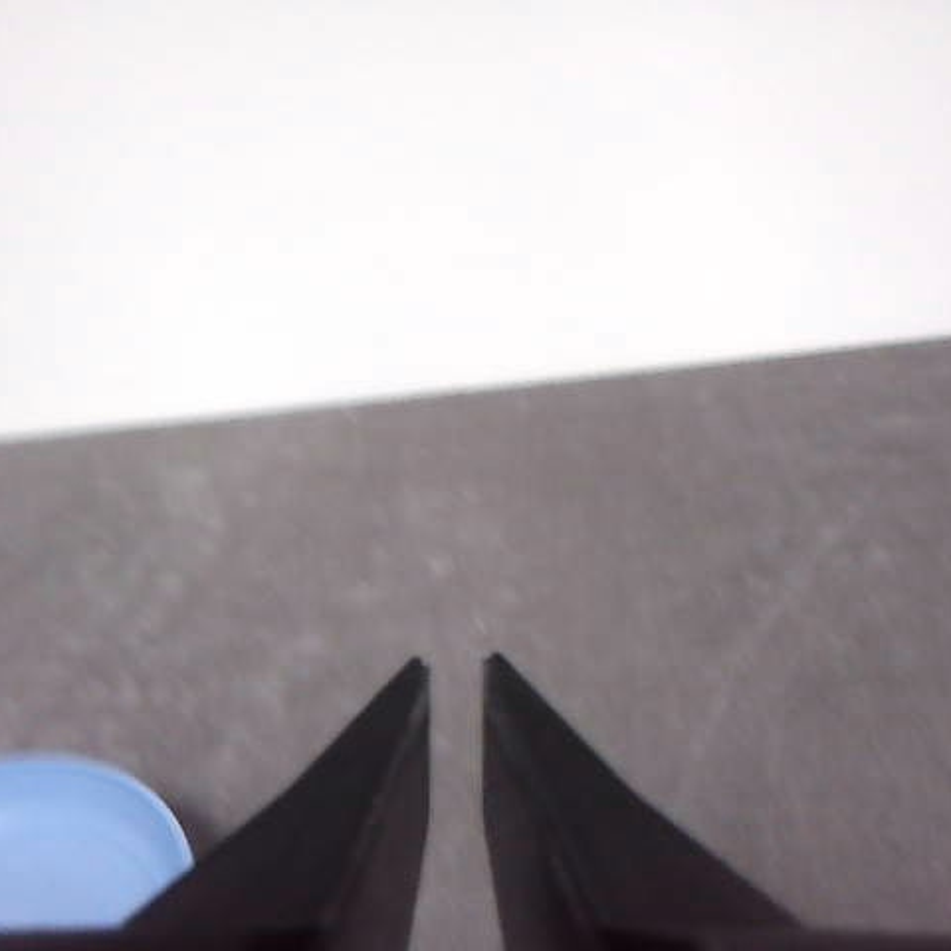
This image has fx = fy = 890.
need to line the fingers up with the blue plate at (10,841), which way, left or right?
Left.

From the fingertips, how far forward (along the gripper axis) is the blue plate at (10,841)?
About 168 millimetres.

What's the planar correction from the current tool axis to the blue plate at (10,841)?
171 millimetres to the left; 187 millimetres down.

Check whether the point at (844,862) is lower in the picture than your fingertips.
Yes.

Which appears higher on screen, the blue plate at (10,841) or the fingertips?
The fingertips.

